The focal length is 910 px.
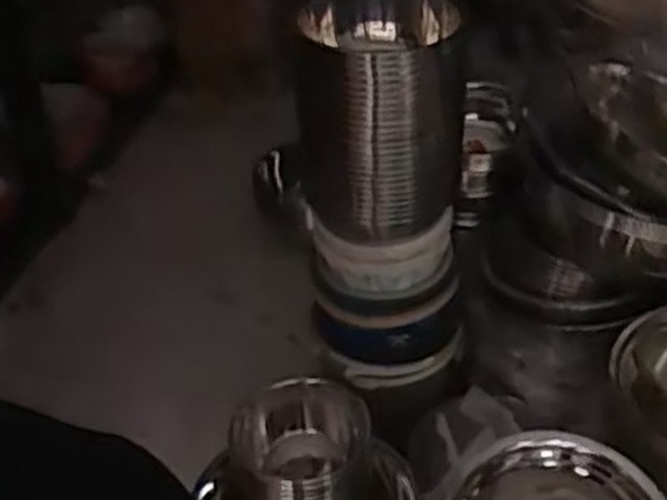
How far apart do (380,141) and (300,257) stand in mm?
905

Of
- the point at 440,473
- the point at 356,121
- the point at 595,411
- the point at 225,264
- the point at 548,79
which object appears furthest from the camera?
the point at 225,264

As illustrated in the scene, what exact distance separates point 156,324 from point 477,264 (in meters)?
0.86

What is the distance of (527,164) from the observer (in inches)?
61.94

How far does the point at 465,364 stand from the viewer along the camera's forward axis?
1.68 m

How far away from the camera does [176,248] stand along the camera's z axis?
93.50 inches

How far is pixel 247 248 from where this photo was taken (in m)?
2.28

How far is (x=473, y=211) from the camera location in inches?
67.54

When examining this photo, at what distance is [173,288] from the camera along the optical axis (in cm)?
230.6

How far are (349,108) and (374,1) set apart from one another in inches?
9.30

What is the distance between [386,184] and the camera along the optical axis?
133.6 cm

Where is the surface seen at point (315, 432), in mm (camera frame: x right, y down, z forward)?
(-24, 268, 1372)

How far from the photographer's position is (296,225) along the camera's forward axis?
2.14 m

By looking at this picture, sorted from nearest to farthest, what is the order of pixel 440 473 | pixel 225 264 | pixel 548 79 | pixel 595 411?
pixel 595 411 → pixel 440 473 → pixel 548 79 → pixel 225 264

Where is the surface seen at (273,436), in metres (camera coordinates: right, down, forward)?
(-0.085, 0.271, 1.363)

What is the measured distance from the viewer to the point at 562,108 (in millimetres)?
1952

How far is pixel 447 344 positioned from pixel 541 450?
0.37 meters

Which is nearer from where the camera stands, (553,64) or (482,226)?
(482,226)

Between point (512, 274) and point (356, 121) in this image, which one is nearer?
point (356, 121)

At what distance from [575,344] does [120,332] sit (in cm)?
117.7

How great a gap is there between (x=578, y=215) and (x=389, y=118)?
1.332ft

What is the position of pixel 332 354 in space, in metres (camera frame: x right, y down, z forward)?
(0.001, 0.175, 1.549)

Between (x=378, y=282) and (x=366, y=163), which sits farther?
(x=378, y=282)
